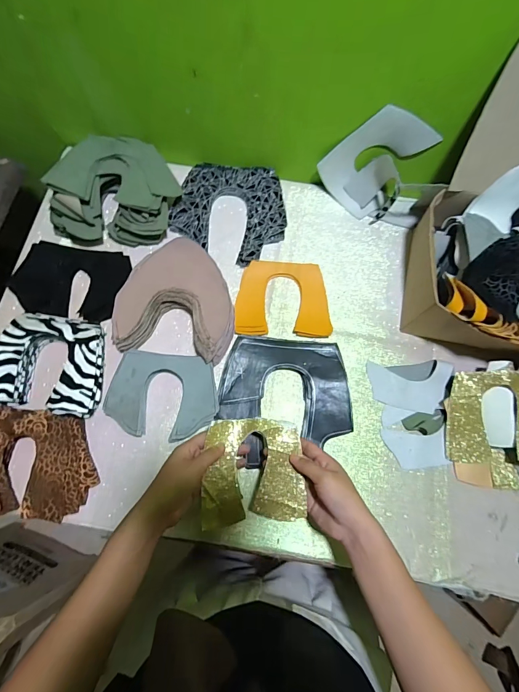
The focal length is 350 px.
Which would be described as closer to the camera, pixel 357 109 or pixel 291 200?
pixel 357 109

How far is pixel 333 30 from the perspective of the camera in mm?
432

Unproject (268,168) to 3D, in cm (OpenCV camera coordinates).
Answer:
(1.6, -31.1, 60.7)

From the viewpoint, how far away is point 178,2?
405mm

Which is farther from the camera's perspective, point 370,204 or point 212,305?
point 370,204

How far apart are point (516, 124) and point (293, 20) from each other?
0.998ft

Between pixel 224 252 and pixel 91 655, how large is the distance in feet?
1.701

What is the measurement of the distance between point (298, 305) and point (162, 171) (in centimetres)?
31.6

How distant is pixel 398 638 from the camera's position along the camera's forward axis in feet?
1.109

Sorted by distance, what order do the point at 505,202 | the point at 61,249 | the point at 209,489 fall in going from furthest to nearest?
the point at 61,249
the point at 505,202
the point at 209,489

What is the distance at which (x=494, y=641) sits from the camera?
101.0 cm

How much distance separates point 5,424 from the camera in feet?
1.543

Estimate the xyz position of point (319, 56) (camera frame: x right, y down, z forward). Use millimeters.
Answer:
(79, -383, 455)

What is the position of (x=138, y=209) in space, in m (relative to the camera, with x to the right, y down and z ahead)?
(-0.186, -0.209, 0.532)

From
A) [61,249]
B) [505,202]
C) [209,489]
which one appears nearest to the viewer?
[209,489]

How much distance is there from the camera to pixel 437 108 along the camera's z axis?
1.618 ft

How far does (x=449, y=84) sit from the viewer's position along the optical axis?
0.469m

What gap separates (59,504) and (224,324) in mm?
322

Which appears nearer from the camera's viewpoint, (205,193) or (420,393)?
(420,393)

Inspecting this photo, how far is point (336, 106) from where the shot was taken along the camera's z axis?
50.7 cm

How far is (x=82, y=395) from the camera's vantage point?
1.567 feet

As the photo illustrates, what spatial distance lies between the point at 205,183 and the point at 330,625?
0.661 m

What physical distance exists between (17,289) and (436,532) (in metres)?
0.702
